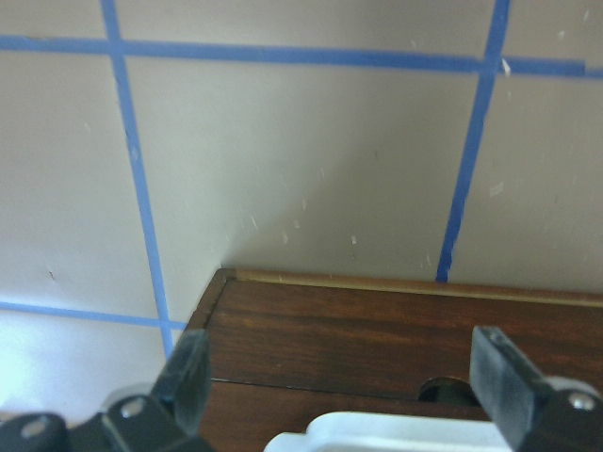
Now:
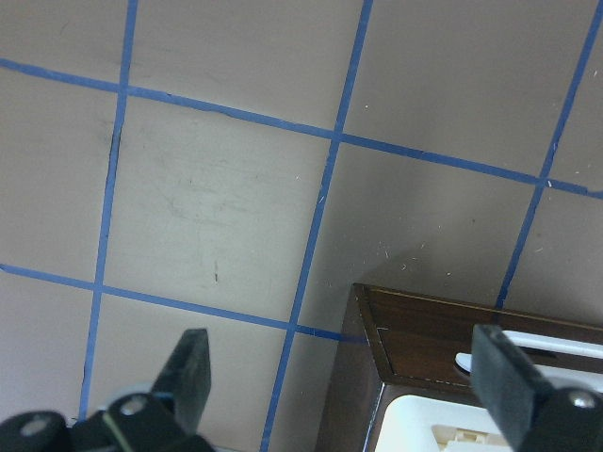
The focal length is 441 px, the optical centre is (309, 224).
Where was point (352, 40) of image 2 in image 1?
out of view
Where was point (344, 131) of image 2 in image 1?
[123, 36]
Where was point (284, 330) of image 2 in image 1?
[157, 329]
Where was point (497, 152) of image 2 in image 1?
[393, 23]
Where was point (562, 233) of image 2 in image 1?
[540, 153]
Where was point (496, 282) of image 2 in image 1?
[433, 244]
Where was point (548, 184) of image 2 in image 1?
[504, 67]
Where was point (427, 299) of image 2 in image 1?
[325, 280]
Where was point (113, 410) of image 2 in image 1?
on the gripper
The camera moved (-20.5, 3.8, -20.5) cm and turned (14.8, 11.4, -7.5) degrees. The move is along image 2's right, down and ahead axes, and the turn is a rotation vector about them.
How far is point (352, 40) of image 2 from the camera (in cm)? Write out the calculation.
Match in image 1: out of view, so can't triangulate
Estimated depth ~ 46.9 cm
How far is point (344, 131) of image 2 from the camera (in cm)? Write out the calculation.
Match in image 1: (123, 36)
Lens distortion: small
Corrected for the turn = (123, 36) rotated by (-14.8, -11.4, 7.5) degrees = (50, 120)
Shift in x = 50 - 344 = -294 px
Pixels from centre = 50 - 309 = -259 px
Depth = (focal length * move right - pixels from centre * move ahead) / shift = (441 * (-20.5) - (-259) * (-20.5)) / (-294) = (-9040.5 - 5309.5) / (-294) = -14350 / (-294) = 48.8 cm
